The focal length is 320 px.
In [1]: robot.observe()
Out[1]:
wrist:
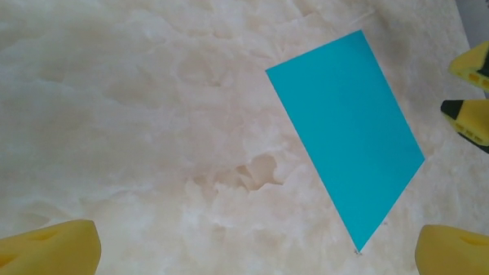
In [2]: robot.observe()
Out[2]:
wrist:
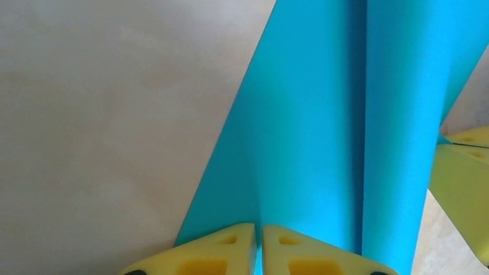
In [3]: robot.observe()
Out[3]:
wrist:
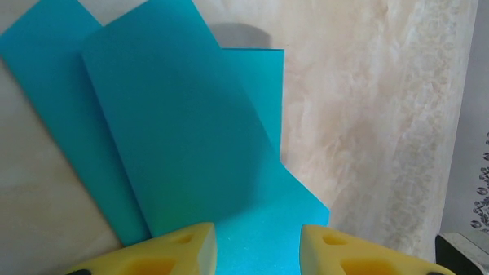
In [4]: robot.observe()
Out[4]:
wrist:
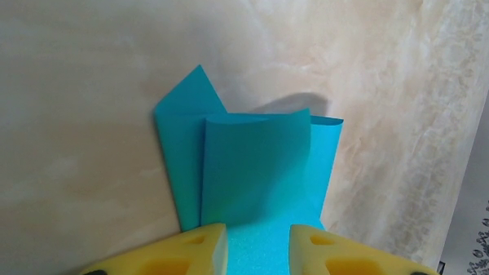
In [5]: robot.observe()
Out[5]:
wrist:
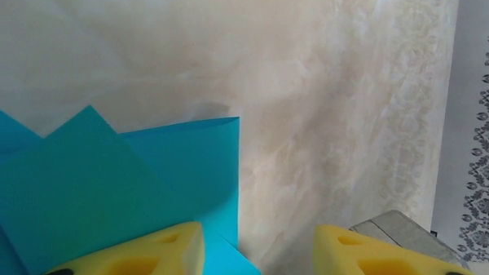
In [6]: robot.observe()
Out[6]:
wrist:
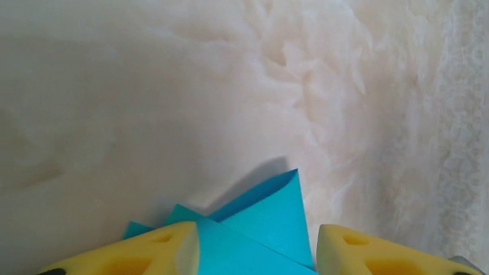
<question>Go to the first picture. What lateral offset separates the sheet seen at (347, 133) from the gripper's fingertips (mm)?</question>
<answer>I'd say 93 millimetres to the right.</answer>
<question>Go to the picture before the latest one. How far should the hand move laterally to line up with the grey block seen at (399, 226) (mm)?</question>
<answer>Something like 56 millimetres to the right.</answer>
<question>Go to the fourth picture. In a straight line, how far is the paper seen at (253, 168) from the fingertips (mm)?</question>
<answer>Close to 23 millimetres.</answer>
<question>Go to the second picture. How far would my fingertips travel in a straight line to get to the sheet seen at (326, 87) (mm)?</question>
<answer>The gap is 48 millimetres.</answer>
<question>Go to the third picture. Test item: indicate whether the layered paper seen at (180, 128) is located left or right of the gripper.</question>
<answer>Left.</answer>
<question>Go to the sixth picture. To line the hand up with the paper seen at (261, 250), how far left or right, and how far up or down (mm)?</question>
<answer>Correction is 1 millimetre to the right and 22 millimetres down.</answer>
